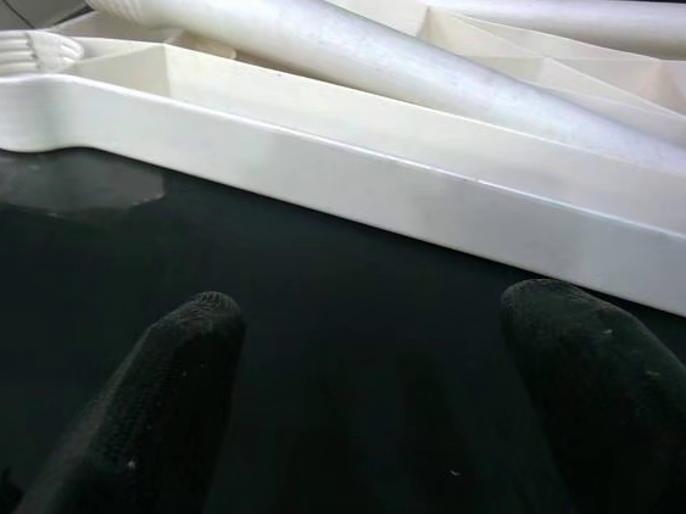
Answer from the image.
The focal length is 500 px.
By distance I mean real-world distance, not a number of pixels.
[request] Checking: how far is the spot at pixel <188, 324> from the spot at pixel <550, 441>?
[reply] 6.3 cm
[request] Measure how far the spot at pixel <362, 221> and the spot at pixel <578, 484> are from each other.
[reply] 13.3 cm
[request] So how far away from us is the spot at pixel <410, 90> in this picture?
[reply] 20.0 cm
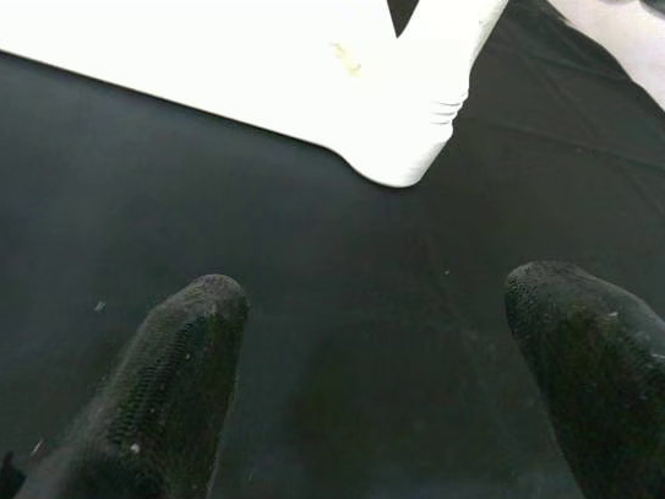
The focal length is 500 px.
[request] Checking: how far is the spot at pixel <104, 274> from the spot at pixel <374, 331>?
[reply] 12.6 cm
[request] Measure how far the spot at pixel <417, 157> and the spot at pixel <36, 347> are from each other.
[reply] 21.8 cm
[request] So how far away from us is the spot at pixel <36, 347> in this picture?
[reply] 18.6 cm
